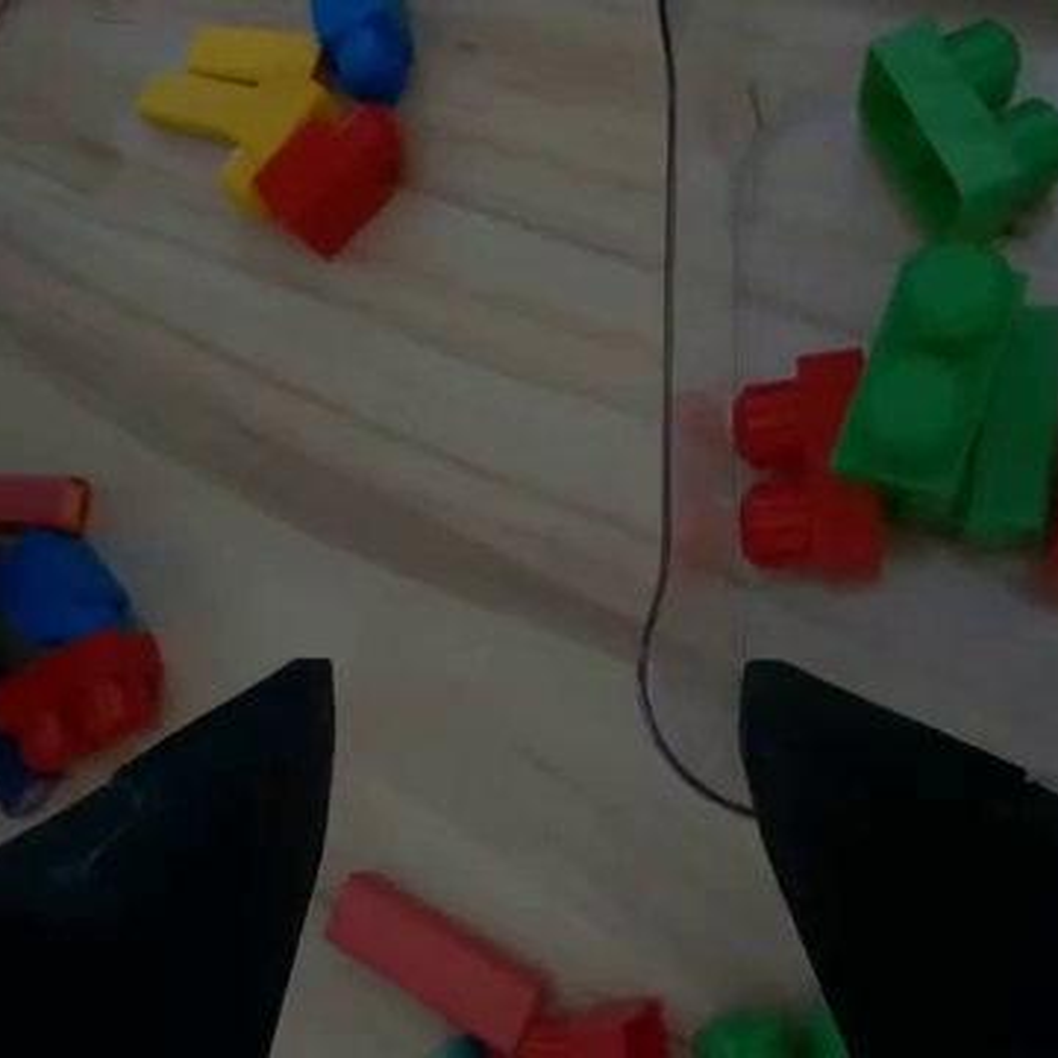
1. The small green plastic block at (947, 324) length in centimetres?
6.3 centimetres
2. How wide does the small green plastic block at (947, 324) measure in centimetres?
3.1 centimetres
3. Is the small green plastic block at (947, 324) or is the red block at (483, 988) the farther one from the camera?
The red block
